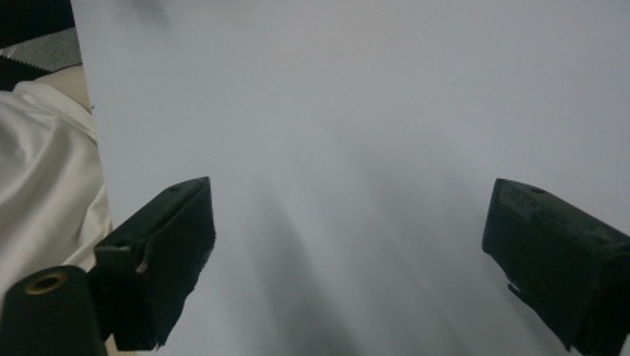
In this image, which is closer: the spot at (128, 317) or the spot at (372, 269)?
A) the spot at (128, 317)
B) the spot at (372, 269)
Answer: A)
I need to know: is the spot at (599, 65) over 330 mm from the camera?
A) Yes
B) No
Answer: B)
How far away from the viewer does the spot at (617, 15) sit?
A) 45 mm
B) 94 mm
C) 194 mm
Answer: C)
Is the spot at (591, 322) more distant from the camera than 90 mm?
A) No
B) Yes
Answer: A)
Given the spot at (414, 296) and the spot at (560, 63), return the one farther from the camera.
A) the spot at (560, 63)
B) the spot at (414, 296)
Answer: A)
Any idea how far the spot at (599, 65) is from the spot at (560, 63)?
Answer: 19 mm
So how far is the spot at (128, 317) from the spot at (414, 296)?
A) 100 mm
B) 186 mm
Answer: A)
